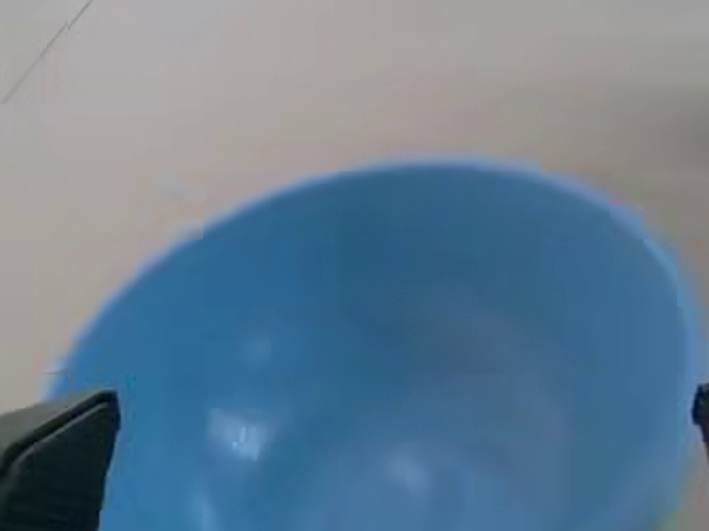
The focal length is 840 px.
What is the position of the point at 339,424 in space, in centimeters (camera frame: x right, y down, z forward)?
(-0.4, 4.5, 23.2)

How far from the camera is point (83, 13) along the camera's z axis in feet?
1.64

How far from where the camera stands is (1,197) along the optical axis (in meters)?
0.36

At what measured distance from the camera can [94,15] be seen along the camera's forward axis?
0.50m

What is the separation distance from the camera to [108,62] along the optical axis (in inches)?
17.61

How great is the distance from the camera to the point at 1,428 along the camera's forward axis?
0.08 meters

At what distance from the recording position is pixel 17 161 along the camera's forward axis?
379 millimetres

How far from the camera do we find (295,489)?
0.22 metres

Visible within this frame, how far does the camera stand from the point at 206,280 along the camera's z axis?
218 mm

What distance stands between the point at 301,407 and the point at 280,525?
33 millimetres

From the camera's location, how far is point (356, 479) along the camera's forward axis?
0.734 feet

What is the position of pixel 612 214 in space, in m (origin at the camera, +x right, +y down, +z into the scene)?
(0.059, -0.011, 0.195)

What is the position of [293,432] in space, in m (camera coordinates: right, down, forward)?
(-0.017, 0.047, 0.228)
